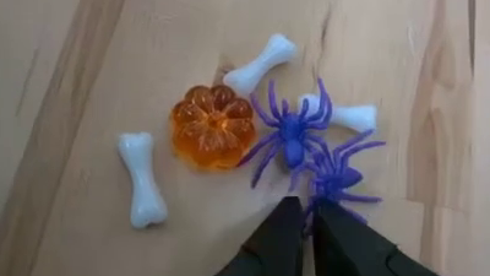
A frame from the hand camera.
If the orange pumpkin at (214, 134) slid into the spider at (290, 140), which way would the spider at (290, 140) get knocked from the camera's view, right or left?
Right
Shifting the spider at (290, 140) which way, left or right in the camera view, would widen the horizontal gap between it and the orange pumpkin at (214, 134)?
Right
